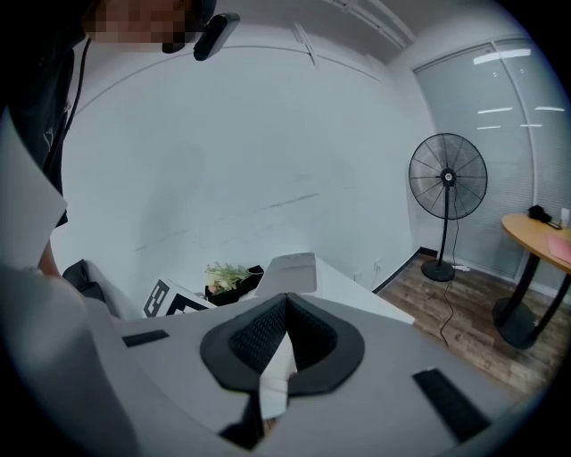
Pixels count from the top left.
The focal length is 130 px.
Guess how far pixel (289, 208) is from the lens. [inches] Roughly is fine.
~28 in
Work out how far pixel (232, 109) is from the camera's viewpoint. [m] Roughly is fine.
~0.52 m
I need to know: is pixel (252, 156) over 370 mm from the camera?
Yep
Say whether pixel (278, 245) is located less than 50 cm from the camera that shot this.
Nope
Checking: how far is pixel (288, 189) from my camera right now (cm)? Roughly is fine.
~69 cm
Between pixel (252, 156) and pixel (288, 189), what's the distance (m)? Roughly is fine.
~0.25 m
